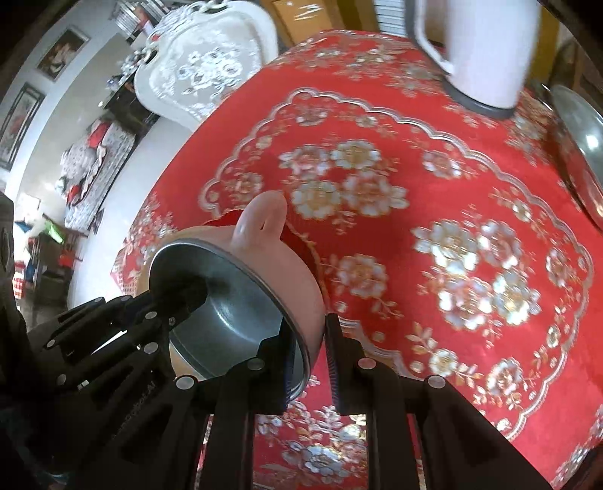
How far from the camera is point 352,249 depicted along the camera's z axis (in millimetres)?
240

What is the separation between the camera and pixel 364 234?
0.786 ft

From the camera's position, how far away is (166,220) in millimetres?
356

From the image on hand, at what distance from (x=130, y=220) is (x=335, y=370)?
8.014ft

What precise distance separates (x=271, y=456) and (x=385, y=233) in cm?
30.0

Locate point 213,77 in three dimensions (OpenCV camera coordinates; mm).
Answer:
(-310, -602, 541)

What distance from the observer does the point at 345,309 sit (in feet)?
0.75

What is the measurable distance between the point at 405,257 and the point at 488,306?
107mm

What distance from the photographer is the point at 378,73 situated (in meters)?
0.29

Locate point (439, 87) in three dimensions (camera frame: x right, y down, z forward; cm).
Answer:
(21.2, -27.7, 25.0)

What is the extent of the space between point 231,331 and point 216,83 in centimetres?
80.8

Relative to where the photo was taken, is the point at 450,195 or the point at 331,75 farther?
the point at 331,75

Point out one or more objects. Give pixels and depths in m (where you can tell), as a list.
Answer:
- red plate [301,237]
- bowl [234,302]: 0.140 m

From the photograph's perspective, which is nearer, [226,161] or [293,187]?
[293,187]

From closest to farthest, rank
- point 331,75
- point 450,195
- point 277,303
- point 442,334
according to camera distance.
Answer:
point 277,303 → point 442,334 → point 450,195 → point 331,75

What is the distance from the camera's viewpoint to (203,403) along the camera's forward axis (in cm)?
6.2

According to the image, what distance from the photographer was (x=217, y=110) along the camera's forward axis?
1.314 ft

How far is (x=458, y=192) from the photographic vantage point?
21.4 cm
